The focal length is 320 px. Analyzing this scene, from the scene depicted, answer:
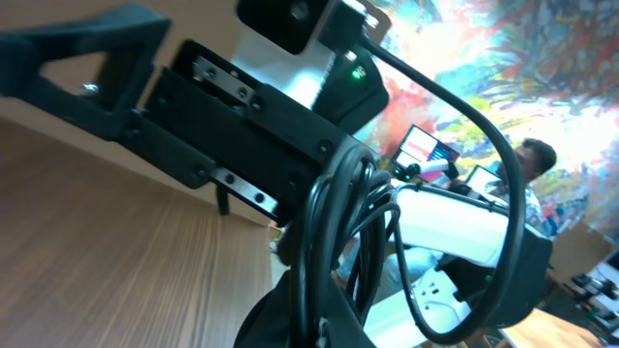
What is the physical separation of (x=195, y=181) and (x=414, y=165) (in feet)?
8.487

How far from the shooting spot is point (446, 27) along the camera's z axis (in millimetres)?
2363

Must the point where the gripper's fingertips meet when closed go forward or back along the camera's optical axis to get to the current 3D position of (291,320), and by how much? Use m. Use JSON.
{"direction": "back", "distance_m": 0.031}

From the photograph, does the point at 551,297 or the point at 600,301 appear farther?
the point at 551,297

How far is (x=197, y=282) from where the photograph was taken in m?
0.621

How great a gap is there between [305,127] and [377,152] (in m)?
2.609

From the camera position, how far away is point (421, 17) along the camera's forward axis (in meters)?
2.311

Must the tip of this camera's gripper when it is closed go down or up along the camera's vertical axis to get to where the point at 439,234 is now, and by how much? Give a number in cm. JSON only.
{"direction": "down", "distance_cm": 2.7}

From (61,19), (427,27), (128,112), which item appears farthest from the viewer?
(427,27)

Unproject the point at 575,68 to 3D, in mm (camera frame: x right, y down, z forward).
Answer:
(2246, -901, 2615)

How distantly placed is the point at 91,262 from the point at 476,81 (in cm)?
283.1

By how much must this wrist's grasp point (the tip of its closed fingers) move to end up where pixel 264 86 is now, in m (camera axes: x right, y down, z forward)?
(-0.022, -0.079, 0.064)

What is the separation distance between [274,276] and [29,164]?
581 millimetres

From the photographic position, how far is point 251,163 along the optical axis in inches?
6.73

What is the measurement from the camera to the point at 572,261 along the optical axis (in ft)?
11.616

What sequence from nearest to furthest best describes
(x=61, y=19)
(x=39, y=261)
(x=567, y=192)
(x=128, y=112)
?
(x=128, y=112) → (x=39, y=261) → (x=61, y=19) → (x=567, y=192)

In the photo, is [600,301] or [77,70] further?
[600,301]

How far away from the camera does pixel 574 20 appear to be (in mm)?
2448

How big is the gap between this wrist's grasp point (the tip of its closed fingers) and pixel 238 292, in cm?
62.1

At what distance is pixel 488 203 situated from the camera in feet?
1.089

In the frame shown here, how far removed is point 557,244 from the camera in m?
3.404

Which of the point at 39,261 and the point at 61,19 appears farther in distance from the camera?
the point at 61,19

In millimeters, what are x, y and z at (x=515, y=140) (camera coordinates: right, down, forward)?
(1875, -313, 2839)

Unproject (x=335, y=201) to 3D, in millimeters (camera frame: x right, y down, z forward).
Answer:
(7, 7, 84)

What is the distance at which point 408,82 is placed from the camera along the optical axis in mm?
2492

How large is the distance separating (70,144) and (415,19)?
7.650 feet

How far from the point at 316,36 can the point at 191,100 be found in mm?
74
